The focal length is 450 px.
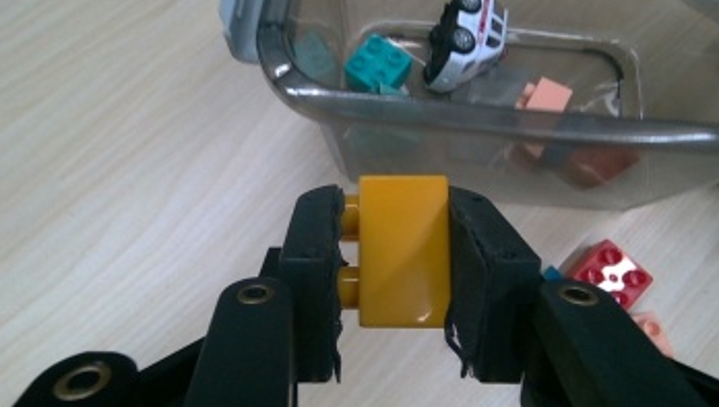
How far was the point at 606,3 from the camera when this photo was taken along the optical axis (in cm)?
32.2

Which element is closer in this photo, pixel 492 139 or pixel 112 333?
pixel 492 139

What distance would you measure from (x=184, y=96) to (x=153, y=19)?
0.236ft

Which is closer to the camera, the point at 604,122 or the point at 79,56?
the point at 604,122

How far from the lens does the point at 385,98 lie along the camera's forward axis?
0.155m

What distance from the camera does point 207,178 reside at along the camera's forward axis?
286 millimetres

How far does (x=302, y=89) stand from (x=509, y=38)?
21.0 cm

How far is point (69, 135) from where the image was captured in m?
0.297

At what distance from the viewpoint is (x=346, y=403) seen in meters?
0.245

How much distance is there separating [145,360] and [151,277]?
4.7cm

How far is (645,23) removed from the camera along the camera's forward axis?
12.45 inches

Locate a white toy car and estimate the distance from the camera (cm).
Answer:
[465,23], 26.1 cm

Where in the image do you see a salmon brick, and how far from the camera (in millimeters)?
(542, 96), 260 millimeters

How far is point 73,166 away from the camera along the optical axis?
290mm

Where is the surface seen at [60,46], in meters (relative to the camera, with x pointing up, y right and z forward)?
(0.114, -0.217, 0.319)

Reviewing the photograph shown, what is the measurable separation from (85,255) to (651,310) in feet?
1.106

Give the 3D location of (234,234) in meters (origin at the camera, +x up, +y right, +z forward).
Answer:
(-0.019, -0.077, 0.275)

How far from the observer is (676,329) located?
0.254 m

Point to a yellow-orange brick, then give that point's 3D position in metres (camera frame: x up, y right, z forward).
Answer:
[403, 251], at (-0.010, 0.009, 0.096)

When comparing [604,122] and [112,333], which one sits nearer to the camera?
[604,122]
